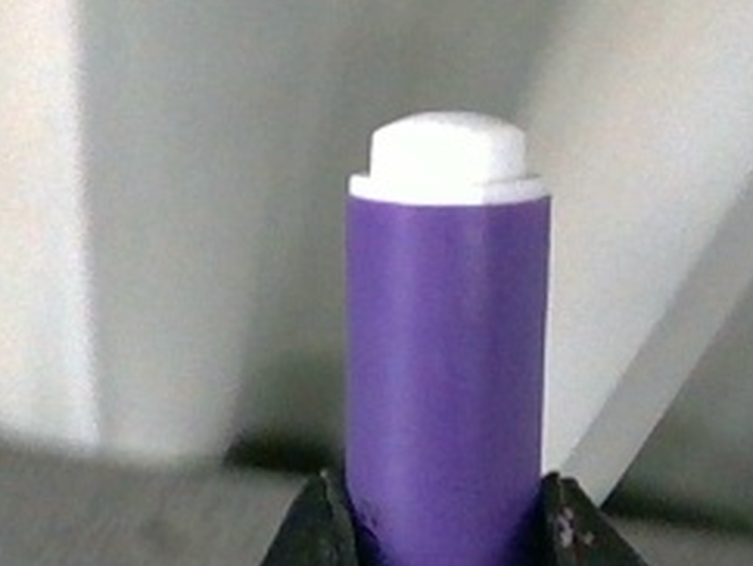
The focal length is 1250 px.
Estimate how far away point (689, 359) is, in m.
0.361
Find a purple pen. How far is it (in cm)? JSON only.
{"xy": [446, 219], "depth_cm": 8.6}
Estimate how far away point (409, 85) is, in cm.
32.3
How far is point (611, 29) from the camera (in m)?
0.271
